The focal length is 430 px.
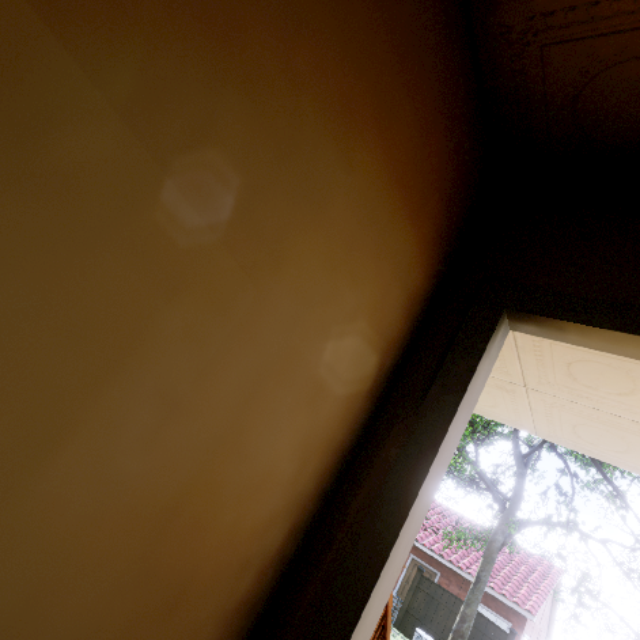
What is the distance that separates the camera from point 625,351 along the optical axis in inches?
64.0

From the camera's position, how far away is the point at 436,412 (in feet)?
5.41

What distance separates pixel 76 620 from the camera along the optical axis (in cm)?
92

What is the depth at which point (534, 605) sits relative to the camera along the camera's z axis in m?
22.7

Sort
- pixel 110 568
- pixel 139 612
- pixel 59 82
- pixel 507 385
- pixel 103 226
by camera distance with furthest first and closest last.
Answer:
pixel 507 385 > pixel 139 612 > pixel 110 568 > pixel 103 226 > pixel 59 82

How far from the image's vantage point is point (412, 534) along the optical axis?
1.55m

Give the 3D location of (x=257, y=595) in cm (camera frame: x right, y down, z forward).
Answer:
(-20, 84, 140)

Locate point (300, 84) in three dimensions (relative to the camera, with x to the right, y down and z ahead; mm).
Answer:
(-50, -589, 1043)

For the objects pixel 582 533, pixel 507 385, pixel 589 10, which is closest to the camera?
pixel 589 10

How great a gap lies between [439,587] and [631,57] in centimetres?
2222

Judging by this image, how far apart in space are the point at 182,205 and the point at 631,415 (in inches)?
139

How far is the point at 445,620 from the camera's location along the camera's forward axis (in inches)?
749

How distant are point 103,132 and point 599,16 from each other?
1584 millimetres

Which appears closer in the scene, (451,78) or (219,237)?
(219,237)

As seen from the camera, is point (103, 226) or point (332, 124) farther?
point (332, 124)

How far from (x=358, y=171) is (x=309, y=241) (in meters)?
0.29

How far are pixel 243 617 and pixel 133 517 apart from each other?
2.08 feet

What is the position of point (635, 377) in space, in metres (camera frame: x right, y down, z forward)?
(1.93, 0.33, 2.89)

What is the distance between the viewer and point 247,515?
1.27m

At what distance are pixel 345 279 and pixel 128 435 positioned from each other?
766 mm

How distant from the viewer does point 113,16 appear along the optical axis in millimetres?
686

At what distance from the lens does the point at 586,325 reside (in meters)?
1.62

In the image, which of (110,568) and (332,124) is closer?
(110,568)
